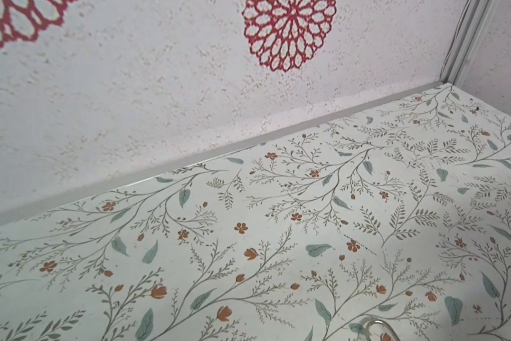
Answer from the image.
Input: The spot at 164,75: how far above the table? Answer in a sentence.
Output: Its height is 10.7 centimetres.
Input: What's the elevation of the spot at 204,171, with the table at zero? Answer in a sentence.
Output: It's 0.0 centimetres up.
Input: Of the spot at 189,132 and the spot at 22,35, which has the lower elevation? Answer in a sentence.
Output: It's the spot at 189,132.
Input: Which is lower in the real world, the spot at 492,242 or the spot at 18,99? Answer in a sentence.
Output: It's the spot at 492,242.
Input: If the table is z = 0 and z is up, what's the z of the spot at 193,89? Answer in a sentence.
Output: It's 8.0 centimetres up.
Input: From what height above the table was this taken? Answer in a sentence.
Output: The camera is at 31.1 centimetres.
